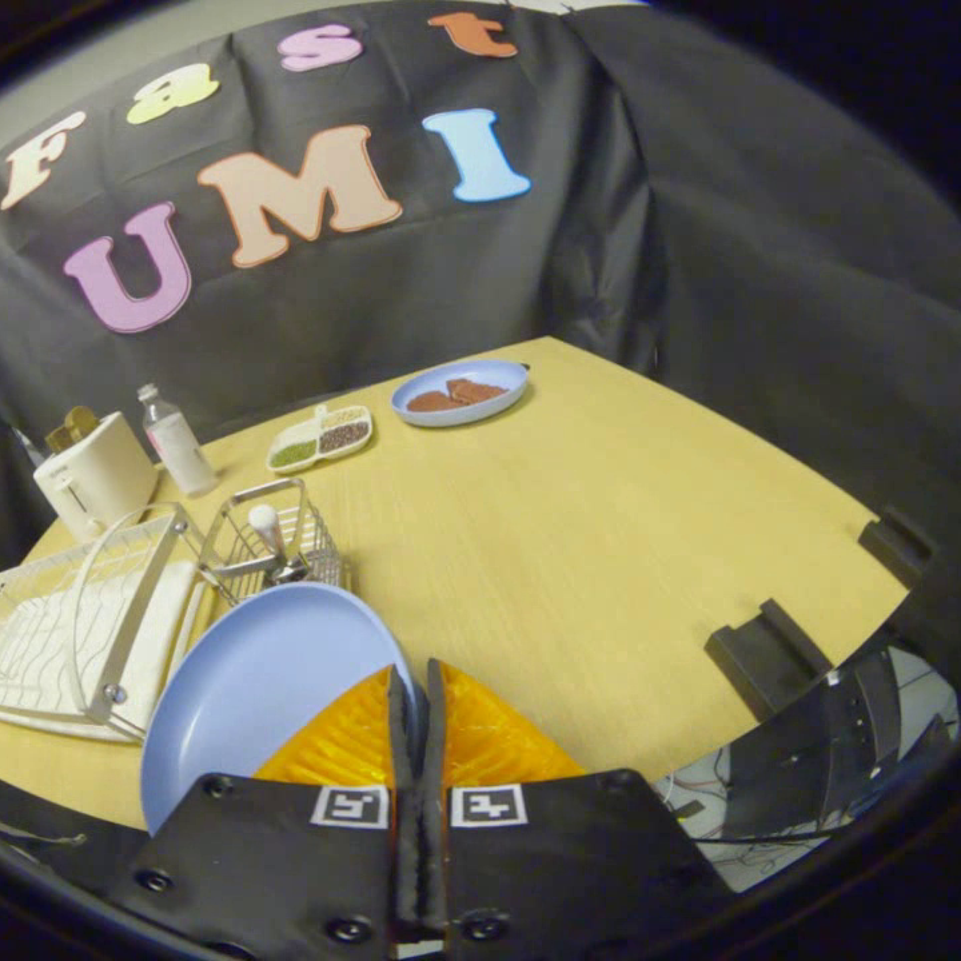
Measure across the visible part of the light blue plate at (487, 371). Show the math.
Actual size ≈ 20.1 cm
Opposite edges: (392, 406), (527, 379)
Size in pixels = √((527 - 392)² + (406 - 379)²) = 138 px
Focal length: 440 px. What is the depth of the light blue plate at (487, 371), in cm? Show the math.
Depth = focal length · actual size / size in pixels = 440 · 20.1 / 138 = 64.1 cm
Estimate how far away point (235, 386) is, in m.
0.840
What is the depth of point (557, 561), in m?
0.329
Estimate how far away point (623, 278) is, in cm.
73.3
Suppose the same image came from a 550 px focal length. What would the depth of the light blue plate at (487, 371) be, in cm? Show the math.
Depth = focal length · actual size / size in pixels = 550 · 20.1 / 138 = 80.1 cm
